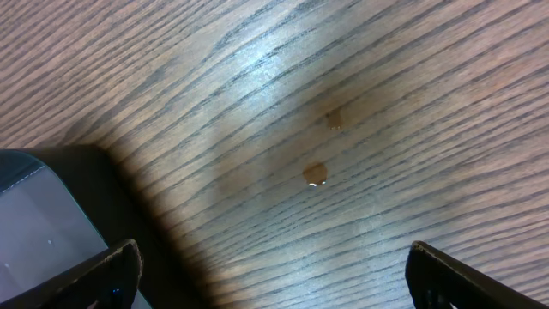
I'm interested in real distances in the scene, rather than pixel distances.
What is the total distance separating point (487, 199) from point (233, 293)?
15.8 cm

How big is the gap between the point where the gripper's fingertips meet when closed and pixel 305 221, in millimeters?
69

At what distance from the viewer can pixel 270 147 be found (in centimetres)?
15.2

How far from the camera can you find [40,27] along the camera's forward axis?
149 mm

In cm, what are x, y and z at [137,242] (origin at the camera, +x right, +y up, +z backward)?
(-7.3, -4.8, -15.0)

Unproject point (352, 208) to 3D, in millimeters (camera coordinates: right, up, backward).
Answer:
(45, -31, -156)

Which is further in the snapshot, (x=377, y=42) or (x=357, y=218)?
(x=357, y=218)

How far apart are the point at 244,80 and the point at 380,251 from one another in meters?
0.123

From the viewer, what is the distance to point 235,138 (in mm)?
153

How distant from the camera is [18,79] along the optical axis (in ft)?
0.517

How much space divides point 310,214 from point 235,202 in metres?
0.044

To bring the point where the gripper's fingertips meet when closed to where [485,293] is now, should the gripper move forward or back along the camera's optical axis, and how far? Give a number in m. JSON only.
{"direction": "back", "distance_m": 0.033}

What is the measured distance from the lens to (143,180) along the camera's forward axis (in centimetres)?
16.6

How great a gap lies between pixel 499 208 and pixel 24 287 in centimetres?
30.6

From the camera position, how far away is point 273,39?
5.42 inches

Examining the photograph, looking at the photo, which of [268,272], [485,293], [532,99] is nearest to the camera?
[485,293]

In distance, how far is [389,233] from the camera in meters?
0.157

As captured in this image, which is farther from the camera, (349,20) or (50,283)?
(349,20)

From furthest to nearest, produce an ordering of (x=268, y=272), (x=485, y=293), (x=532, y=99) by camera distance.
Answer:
(x=268, y=272), (x=532, y=99), (x=485, y=293)

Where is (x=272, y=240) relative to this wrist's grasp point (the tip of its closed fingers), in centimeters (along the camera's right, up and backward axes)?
(0.0, -1.7, -7.2)

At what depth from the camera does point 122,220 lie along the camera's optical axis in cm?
14.6

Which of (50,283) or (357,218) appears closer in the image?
(50,283)

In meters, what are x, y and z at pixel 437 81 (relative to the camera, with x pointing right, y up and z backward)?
(0.081, 0.035, -0.134)

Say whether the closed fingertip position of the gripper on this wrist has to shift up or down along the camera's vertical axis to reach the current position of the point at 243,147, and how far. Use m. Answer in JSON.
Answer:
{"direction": "up", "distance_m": 0.038}

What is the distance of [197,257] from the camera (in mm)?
175

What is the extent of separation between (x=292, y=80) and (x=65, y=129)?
0.136 m

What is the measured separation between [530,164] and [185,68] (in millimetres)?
183
